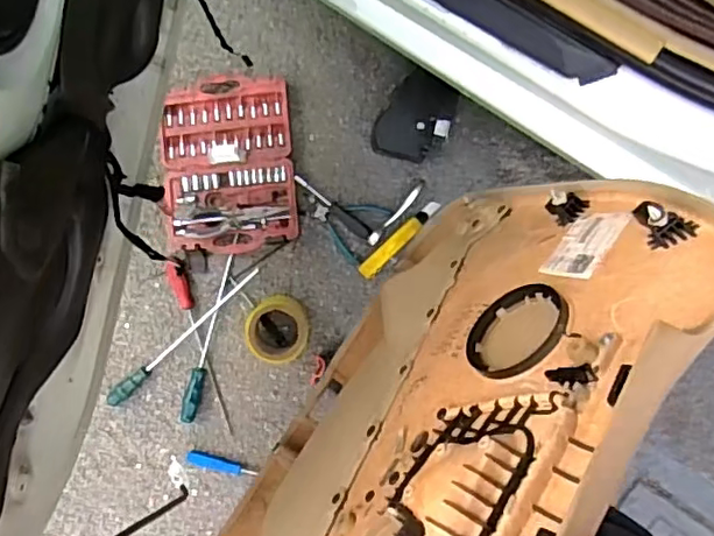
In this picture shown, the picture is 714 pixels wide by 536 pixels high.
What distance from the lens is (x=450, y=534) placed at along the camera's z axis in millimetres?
526

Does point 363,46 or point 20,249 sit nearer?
point 20,249

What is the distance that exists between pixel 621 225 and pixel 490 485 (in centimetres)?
29.4

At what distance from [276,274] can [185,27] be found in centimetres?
48.7

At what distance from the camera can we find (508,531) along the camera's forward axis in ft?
1.664

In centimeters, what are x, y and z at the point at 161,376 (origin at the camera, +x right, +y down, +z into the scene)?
(-37.0, 20.6, 125.5)

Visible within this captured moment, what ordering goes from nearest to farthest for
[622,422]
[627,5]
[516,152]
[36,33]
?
1. [622,422]
2. [36,33]
3. [627,5]
4. [516,152]

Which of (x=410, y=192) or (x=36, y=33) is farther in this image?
(x=410, y=192)

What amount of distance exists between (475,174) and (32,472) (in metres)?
0.834

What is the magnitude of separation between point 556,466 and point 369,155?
2.558 ft

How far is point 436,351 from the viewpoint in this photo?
0.761 meters

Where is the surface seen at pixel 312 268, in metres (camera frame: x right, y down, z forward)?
(-0.082, 0.001, 1.231)

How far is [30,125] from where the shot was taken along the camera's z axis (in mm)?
578

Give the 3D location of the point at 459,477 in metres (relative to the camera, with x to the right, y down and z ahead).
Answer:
(0.081, 0.166, 0.538)

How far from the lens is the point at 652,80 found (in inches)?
32.19

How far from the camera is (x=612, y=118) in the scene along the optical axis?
0.840 metres

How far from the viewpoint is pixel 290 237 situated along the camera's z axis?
1.202m

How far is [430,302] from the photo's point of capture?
2.753ft

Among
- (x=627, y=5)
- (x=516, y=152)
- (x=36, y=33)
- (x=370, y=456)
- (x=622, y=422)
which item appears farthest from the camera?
(x=516, y=152)

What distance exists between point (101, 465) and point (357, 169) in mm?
745

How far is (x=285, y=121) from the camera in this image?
1209 mm

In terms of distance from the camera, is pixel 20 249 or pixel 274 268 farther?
pixel 274 268

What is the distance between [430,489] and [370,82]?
83.2 cm
